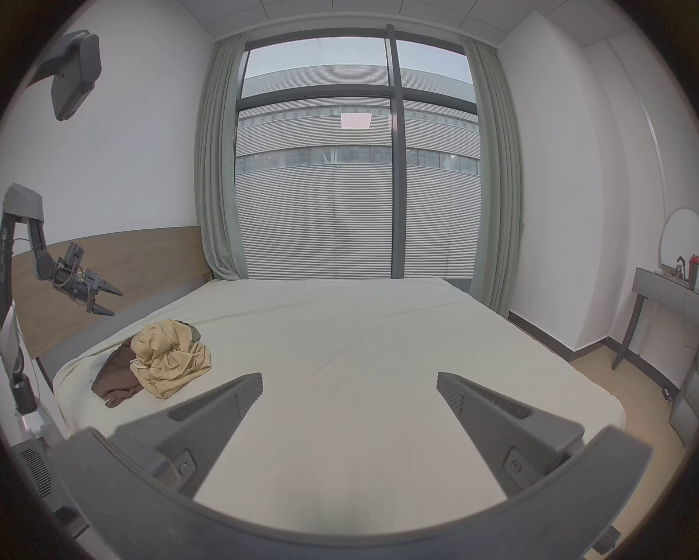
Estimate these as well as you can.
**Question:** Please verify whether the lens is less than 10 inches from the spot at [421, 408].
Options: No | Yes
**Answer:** No

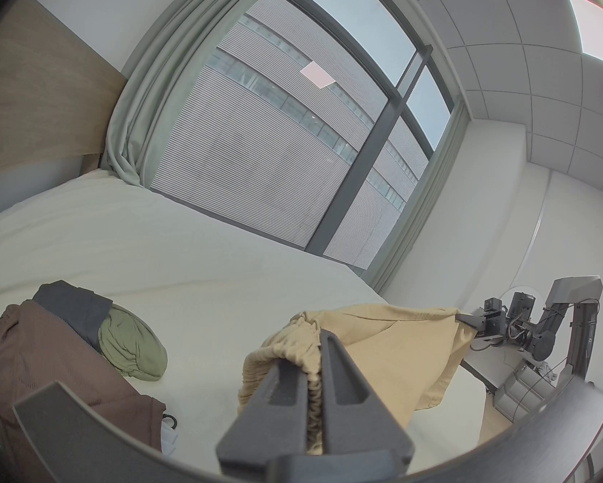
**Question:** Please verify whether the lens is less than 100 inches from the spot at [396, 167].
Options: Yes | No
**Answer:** Yes

